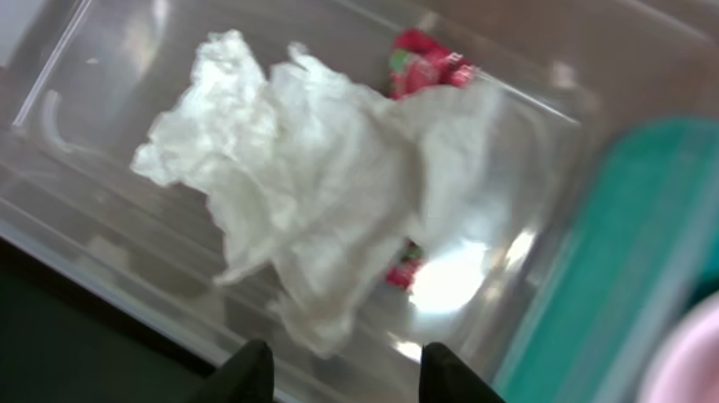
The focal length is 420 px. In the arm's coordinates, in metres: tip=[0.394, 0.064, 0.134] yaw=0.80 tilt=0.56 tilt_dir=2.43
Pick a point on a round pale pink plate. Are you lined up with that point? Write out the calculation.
Round pale pink plate: at (698, 402)
Going straight down, the gripper lands at: (353, 299)
Error right in the image ≈ 0.177 m
Error up in the image ≈ -0.049 m
Image right, in the arm's axes = (cos(yaw), sin(yaw)) = (cos(0.80), sin(0.80)) = (0.697, 0.717)
Image up, in the arm's axes = (-sin(yaw), cos(yaw)) = (-0.717, 0.697)
Move = error right × image right + error up × image up = 0.177 × (0.697, 0.717) + (-0.049) × (-0.717, 0.697) = (0.159, 0.093) m
Goal = tip + move = (0.394, 0.064) + (0.159, 0.093) = (0.553, 0.157) m
Distance to move = √(0.159² + 0.093²) = 0.184 m
Lined up (within 0.02 m)? 0.184 ≥ 0.02, so no
